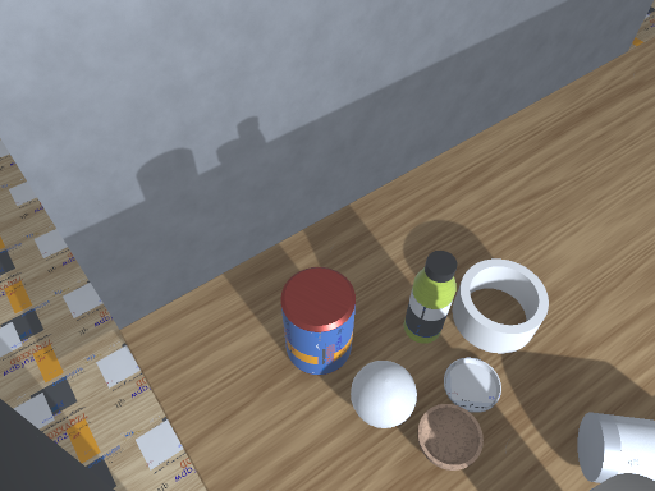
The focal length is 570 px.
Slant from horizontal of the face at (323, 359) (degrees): 90
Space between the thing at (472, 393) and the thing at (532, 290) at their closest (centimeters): 2
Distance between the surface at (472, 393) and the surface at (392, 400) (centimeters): 12
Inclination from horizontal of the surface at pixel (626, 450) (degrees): 19
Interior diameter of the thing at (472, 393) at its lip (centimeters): 6
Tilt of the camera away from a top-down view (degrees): 36
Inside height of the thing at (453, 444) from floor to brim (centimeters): 2
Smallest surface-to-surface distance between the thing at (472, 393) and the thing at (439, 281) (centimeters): 3
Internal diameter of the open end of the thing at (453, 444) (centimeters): 6
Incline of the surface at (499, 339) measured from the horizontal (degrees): 89
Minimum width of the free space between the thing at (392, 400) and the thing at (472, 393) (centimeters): 4
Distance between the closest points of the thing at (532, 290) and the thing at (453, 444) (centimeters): 8
